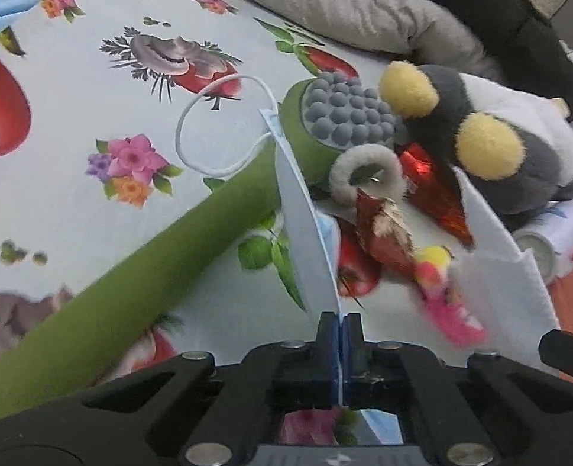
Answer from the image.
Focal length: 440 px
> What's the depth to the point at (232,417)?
7 centimetres
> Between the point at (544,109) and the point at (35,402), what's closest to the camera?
the point at (35,402)
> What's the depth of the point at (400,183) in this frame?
34 centimetres
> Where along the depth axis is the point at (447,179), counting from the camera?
39 centimetres
